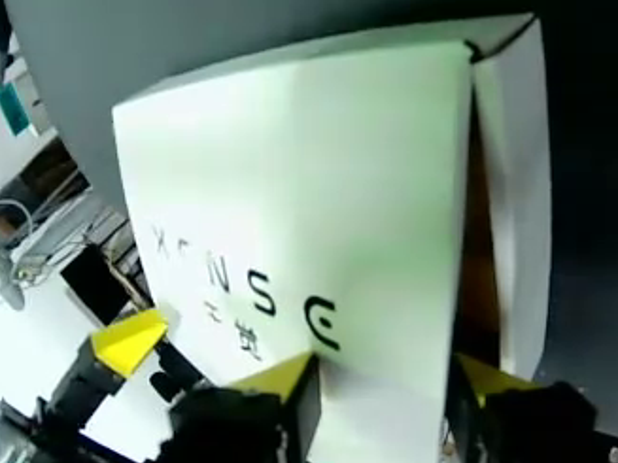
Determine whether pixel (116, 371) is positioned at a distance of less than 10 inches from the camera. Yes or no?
Yes

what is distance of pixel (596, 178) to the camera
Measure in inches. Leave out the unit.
3.5

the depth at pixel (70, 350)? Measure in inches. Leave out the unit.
112.3

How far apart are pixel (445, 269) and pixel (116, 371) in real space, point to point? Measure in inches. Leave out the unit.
6.2

